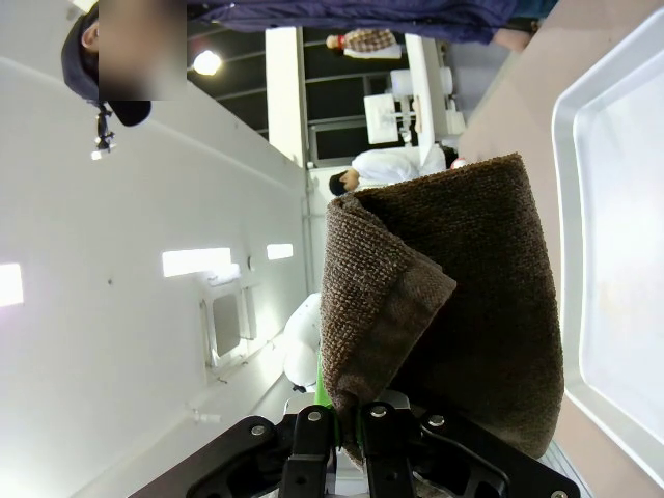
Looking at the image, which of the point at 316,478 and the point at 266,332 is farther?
the point at 266,332

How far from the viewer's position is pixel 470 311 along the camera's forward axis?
115mm

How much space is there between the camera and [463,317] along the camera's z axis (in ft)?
0.380

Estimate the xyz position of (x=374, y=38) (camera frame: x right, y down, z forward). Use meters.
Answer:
(0.583, -2.984, 4.574)

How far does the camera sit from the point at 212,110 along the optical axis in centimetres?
333.7

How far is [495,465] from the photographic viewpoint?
0.242ft

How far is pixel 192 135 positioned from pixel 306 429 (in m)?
3.289

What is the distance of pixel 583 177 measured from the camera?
1.210 feet

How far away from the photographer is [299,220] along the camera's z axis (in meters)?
5.802

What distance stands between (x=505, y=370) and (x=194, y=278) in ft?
9.812

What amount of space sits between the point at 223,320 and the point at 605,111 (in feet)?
10.711

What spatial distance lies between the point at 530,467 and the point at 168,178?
114.28 inches

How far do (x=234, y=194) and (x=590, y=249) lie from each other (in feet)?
11.999

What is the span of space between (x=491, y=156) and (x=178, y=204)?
2.492m

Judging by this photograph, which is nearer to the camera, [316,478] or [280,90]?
[316,478]

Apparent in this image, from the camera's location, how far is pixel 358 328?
107 mm

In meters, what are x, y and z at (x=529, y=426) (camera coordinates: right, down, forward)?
(0.073, 0.062, 0.116)

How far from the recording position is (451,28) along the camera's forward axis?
568mm

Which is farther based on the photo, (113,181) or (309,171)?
(309,171)

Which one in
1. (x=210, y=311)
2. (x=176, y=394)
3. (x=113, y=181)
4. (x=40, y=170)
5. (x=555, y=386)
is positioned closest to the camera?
(x=555, y=386)

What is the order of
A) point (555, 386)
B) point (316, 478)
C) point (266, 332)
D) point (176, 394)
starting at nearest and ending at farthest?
1. point (316, 478)
2. point (555, 386)
3. point (176, 394)
4. point (266, 332)

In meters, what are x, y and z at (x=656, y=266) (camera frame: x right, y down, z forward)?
(0.283, 0.008, 0.242)

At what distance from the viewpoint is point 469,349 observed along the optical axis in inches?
4.60
